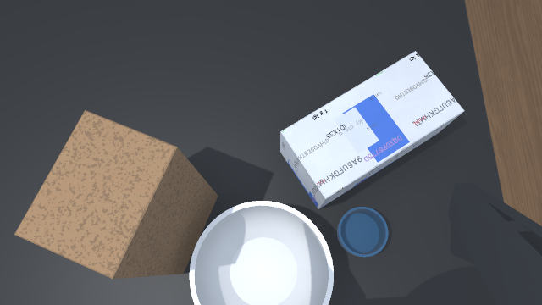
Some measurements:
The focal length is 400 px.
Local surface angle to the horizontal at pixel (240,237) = 46°
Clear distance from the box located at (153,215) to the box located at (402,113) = 7 cm
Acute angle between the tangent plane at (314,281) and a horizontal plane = 61°
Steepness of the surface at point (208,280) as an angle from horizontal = 66°
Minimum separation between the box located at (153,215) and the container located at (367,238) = 11 cm
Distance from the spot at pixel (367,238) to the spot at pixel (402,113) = 11 cm
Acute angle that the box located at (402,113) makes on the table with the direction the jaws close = 29°
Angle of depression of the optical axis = 74°
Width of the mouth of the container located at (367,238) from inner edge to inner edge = 4 cm
